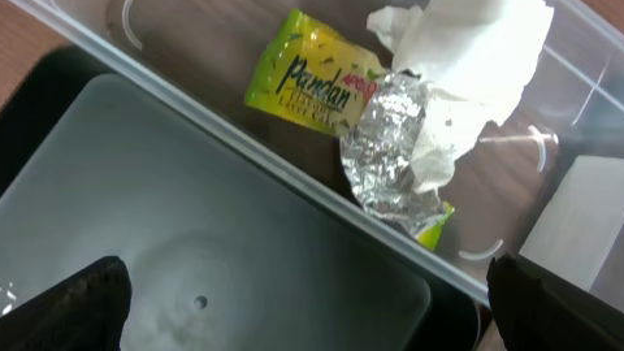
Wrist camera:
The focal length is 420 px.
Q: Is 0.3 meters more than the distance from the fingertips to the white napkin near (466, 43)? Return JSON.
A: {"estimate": true}
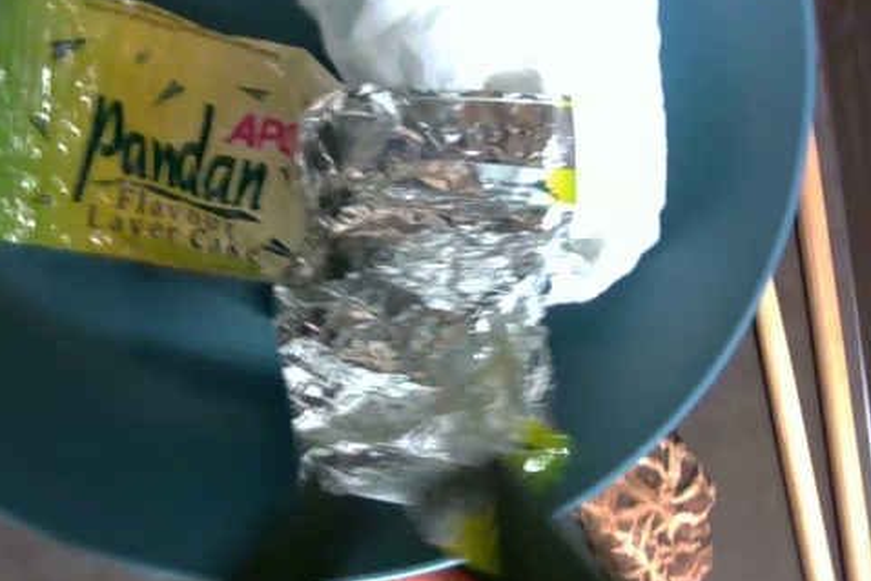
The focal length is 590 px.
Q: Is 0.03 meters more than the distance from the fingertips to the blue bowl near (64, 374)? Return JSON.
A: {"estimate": false}
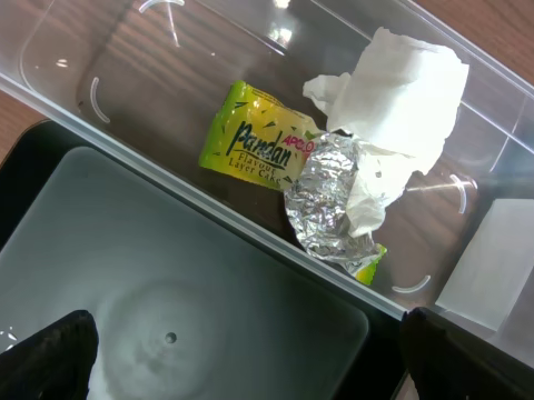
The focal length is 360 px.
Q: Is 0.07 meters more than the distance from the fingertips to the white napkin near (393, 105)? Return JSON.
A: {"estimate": false}
